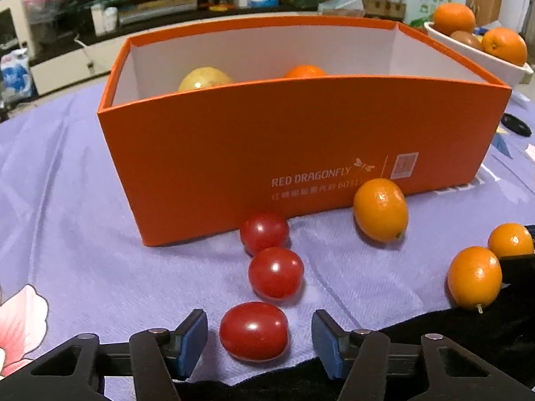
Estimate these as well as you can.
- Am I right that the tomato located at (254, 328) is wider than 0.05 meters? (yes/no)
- No
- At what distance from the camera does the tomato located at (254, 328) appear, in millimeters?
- 144 millimeters
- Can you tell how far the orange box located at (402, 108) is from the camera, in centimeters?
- 17.6 centimeters
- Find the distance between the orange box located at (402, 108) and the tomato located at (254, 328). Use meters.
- 0.153 meters
